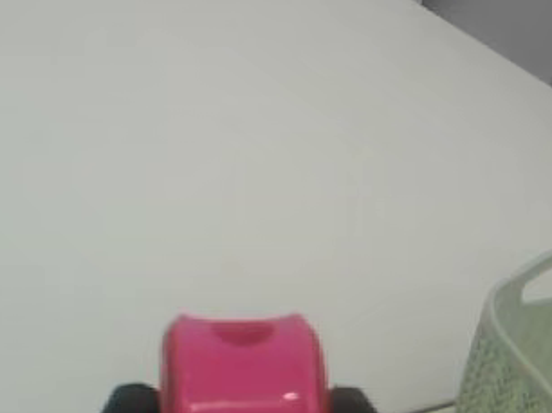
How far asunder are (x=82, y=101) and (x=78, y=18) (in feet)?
0.477

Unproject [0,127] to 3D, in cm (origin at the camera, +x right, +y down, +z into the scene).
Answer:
(-16.2, -4.7, 51.6)

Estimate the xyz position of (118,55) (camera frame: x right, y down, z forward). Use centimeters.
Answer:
(-11.6, -11.1, 64.8)

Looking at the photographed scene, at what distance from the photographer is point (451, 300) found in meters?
0.472

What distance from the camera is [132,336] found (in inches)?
15.23

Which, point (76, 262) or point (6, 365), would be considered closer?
point (6, 365)

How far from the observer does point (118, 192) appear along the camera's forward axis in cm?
48.5

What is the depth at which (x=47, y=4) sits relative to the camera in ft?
2.298

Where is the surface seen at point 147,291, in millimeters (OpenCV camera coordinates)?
(-61, 40, 417)

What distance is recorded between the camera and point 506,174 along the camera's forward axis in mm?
623

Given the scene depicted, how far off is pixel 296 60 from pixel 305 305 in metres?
0.328

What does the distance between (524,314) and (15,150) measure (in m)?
0.298

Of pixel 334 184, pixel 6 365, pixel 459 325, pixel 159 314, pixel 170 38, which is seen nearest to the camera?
pixel 6 365

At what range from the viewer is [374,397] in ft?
1.284

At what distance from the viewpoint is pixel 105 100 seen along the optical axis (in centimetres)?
58.1

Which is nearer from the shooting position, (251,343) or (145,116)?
(251,343)

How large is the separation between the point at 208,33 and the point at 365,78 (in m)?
0.133

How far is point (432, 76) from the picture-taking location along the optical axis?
757 mm

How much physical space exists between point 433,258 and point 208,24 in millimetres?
337

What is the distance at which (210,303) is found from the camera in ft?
1.374

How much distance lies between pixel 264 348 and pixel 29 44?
1.849 feet

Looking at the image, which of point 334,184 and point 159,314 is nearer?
point 159,314

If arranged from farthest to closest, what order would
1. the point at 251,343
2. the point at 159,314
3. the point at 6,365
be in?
the point at 159,314, the point at 6,365, the point at 251,343
